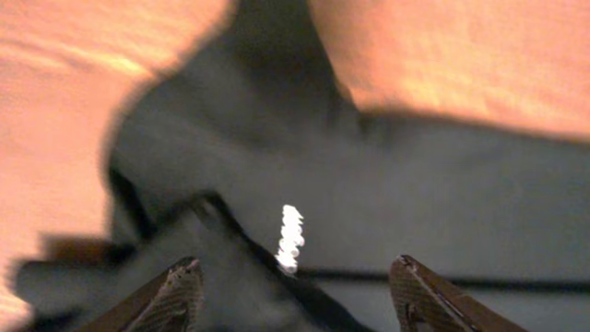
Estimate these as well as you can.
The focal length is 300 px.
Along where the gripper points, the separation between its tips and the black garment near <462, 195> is 4.9 inches.
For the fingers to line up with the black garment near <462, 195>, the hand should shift 5.0 inches to the right.
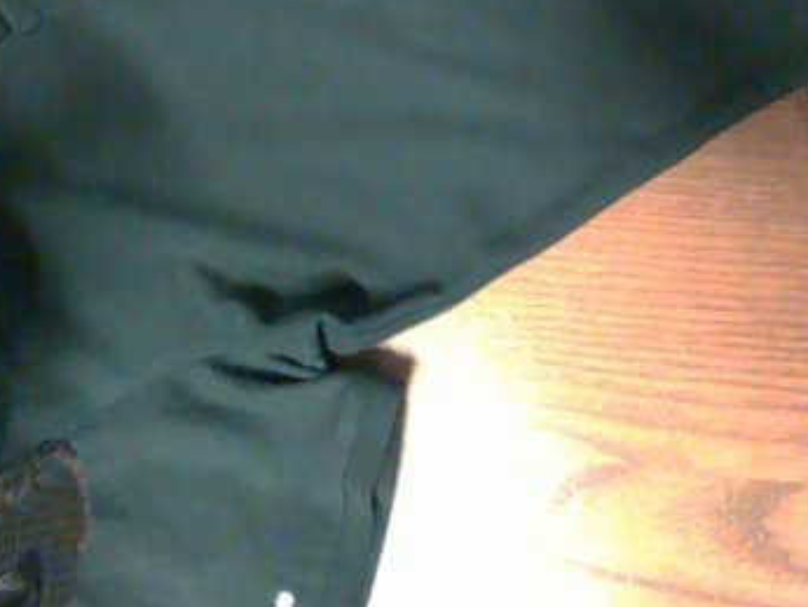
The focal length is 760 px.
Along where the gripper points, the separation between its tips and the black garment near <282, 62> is 10.8 inches.
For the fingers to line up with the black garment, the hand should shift 3.0 inches to the left.
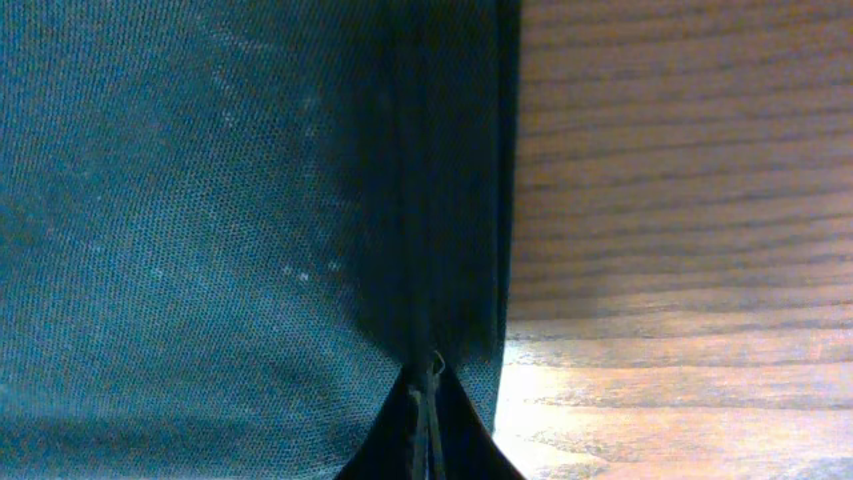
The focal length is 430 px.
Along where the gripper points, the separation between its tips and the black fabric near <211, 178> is 0.6 inches.
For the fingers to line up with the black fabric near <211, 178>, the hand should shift 1.8 inches to the left.
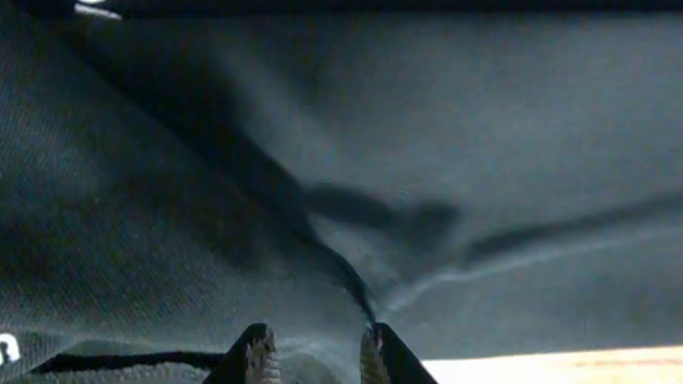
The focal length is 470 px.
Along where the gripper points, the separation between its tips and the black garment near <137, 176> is 1.3 inches.
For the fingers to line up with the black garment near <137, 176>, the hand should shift 1.7 inches to the left.
